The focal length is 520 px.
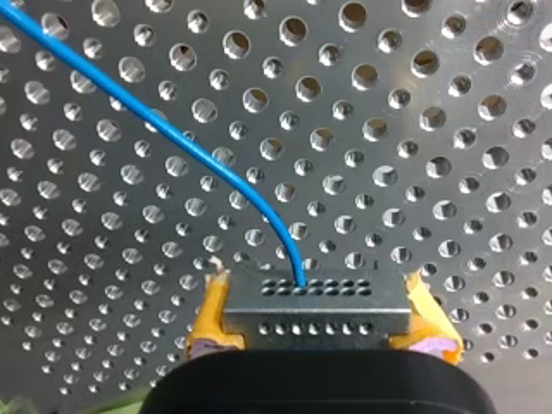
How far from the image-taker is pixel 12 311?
0.919 ft

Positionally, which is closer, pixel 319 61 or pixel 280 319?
pixel 280 319

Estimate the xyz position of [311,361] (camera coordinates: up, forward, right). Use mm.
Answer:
(-26, 87, 6)

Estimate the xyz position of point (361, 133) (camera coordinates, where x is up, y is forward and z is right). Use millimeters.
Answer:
(27, 191, 32)

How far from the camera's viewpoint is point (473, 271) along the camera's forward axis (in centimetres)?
22.0

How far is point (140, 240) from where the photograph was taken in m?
0.24

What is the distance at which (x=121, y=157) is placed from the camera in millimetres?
214

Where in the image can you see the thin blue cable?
(166,130)

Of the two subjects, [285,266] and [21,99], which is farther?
[285,266]

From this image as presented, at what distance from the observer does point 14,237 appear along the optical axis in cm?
24.8

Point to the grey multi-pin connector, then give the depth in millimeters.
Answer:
(316, 304), 122 millimeters

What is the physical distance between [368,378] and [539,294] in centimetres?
17.2

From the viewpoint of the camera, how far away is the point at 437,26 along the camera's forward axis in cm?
16.6

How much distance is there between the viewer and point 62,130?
0.694 ft

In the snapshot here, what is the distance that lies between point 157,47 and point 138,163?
49 mm

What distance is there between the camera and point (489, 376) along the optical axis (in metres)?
0.26

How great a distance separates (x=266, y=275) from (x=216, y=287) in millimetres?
14

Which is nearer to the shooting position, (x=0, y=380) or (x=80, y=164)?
(x=80, y=164)

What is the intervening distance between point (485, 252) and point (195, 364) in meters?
0.16
